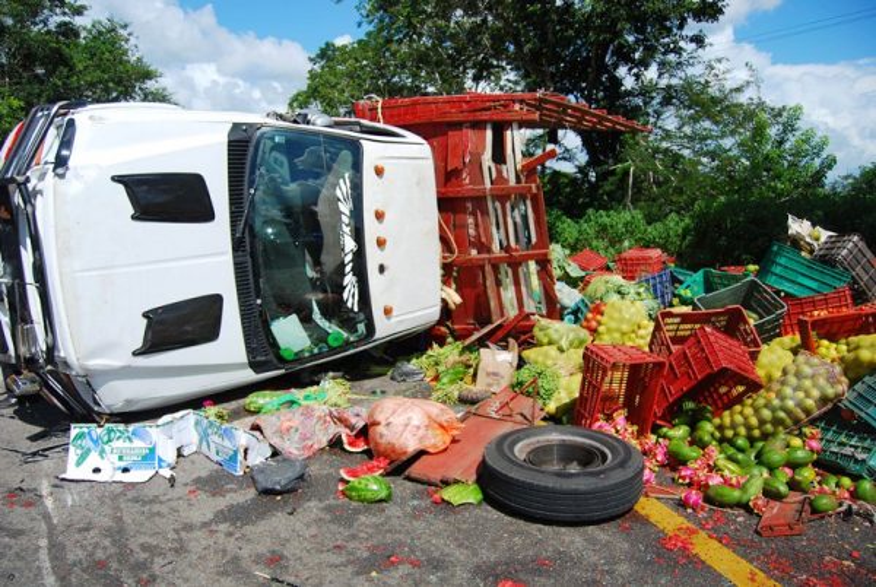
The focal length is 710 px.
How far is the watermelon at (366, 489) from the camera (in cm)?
434.8
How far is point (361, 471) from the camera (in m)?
4.71
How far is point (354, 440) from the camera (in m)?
5.09
